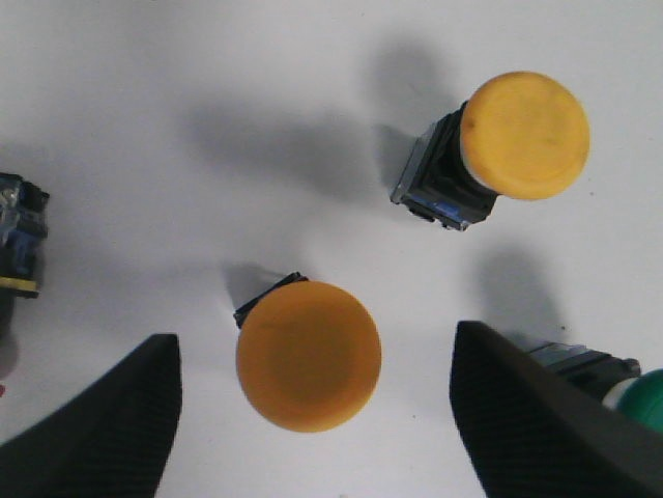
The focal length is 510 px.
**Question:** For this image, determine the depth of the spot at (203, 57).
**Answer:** About 22.3 cm.

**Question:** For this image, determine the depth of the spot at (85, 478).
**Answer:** About 7.1 cm.

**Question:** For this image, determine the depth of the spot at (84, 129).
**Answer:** About 21.3 cm.

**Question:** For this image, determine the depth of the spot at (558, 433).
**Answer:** About 7.3 cm.

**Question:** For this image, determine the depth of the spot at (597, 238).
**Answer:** About 23.8 cm.

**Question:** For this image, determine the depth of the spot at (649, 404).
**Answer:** About 14.6 cm.

